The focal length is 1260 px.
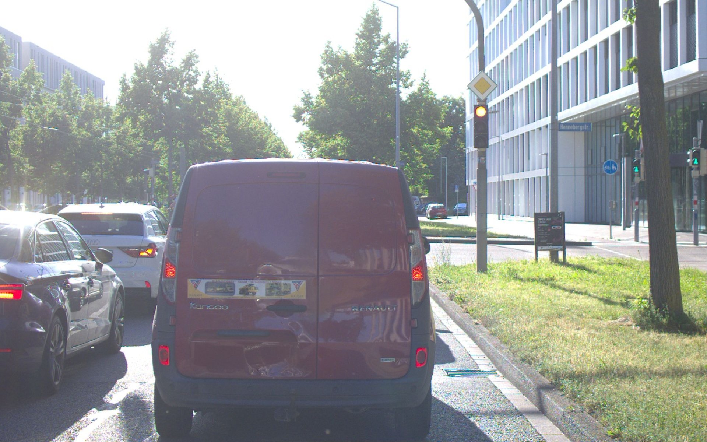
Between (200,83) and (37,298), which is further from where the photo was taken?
(200,83)

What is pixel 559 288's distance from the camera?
63.4ft

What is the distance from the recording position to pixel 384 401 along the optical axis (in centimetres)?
741

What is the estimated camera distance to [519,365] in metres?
11.2

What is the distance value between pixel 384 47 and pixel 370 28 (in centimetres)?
138

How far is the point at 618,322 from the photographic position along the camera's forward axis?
582 inches

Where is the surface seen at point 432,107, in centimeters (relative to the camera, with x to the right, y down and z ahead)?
(433, -575, 6674)

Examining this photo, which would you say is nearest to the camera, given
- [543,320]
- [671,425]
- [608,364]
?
[671,425]

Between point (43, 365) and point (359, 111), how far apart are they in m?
57.2

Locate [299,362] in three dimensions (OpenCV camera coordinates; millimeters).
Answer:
(-303, 858, 7451)

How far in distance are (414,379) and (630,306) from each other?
32.5ft

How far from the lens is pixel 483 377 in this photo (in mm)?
11421

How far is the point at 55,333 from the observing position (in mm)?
9352

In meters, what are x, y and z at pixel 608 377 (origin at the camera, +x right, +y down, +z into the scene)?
(2.04, 1.27, 10.00)

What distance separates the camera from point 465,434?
8.53m

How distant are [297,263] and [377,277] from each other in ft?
1.60

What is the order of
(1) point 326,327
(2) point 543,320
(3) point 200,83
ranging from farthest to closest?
(3) point 200,83
(2) point 543,320
(1) point 326,327

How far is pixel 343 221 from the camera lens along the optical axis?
7.51 m

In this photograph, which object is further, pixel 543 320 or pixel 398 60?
pixel 398 60

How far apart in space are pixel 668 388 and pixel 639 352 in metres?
2.15

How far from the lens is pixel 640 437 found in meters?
7.52

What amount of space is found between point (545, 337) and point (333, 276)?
5601mm

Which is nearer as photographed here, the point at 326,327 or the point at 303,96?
the point at 326,327
